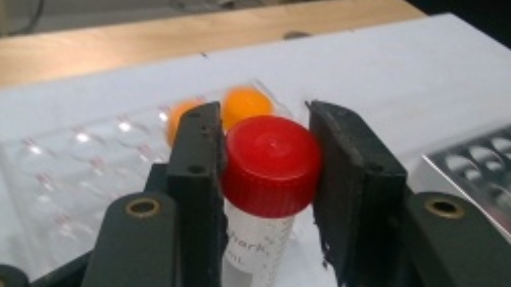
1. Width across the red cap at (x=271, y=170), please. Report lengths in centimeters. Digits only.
1.9
